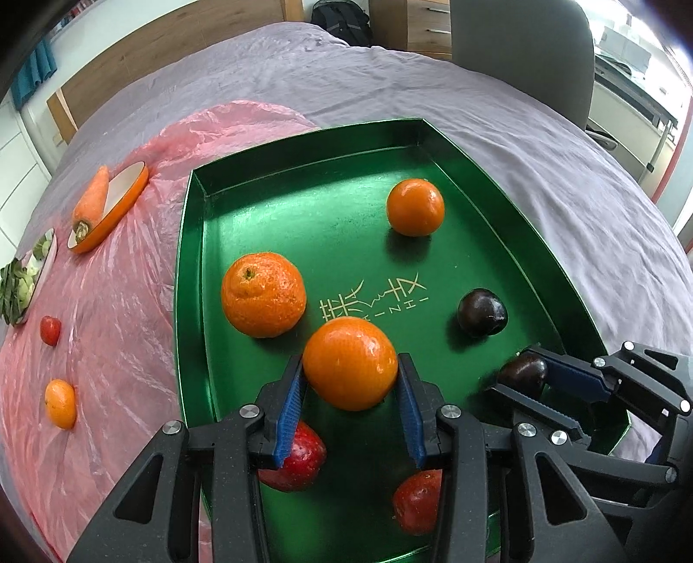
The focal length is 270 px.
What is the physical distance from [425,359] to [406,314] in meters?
0.028

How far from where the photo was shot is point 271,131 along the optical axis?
257mm

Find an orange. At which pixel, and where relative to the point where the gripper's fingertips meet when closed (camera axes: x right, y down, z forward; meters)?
(349,363), offset (0.001, -0.008, -0.032)

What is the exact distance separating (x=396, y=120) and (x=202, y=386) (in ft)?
0.846

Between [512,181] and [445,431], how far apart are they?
225mm

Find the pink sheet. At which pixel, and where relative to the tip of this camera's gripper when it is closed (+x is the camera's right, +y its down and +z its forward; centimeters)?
(130, 268), offset (-18.8, -5.6, 4.4)

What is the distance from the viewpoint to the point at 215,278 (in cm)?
16.5

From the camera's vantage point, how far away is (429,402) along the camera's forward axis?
83mm

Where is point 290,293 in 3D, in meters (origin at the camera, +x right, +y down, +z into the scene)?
(-0.027, 0.001, 0.126)

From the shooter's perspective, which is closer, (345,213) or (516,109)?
(345,213)

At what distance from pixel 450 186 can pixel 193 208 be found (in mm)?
208

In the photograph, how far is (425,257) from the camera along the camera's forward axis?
0.539 ft

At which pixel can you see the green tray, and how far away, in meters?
(303, 142), 0.202 meters

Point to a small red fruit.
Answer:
[50, 329]

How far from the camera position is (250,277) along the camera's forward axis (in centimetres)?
11.8

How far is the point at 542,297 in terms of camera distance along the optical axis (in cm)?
14.3

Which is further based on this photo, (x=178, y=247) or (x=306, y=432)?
(x=178, y=247)

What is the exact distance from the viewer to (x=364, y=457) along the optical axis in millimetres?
110

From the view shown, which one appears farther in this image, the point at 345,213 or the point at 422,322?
the point at 345,213

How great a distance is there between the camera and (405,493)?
0.083 metres

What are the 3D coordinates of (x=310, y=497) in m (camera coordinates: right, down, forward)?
(-0.018, 0.099, 0.100)
